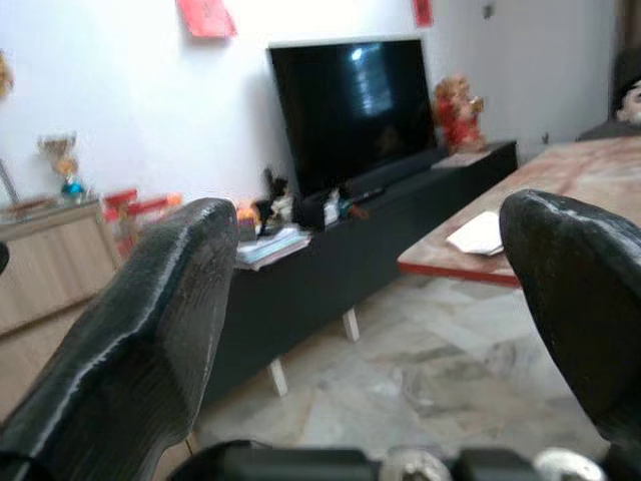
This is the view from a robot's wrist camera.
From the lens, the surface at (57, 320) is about 76 cm away.
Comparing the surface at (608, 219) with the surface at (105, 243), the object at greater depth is the surface at (105, 243).
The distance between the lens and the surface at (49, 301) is 75 cm.
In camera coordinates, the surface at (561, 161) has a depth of 96 cm.
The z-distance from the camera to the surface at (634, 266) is 6 cm.
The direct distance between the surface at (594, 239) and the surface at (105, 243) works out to 87 cm.
